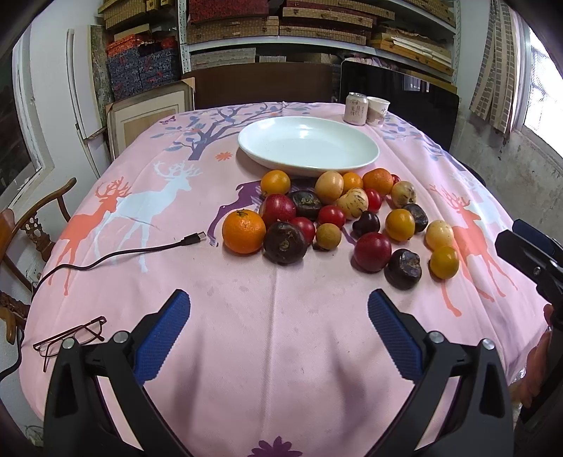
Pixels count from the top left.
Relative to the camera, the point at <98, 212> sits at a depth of 10.1 inches.
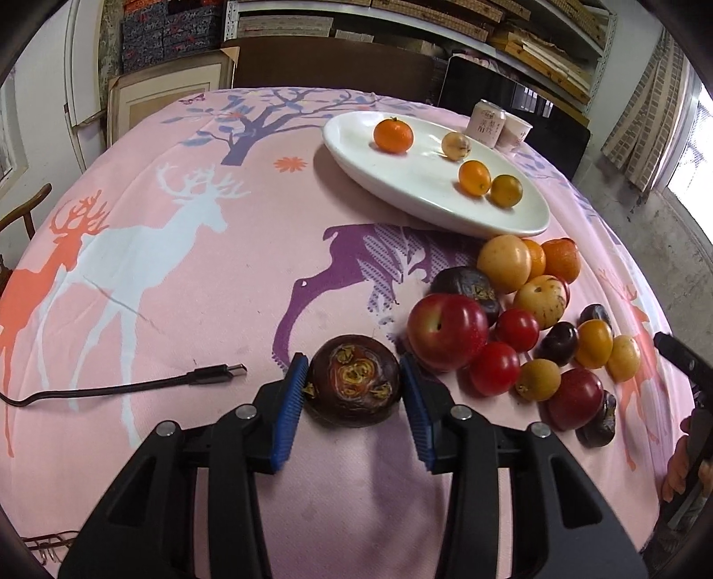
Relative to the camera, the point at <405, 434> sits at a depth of 4.6 inches.
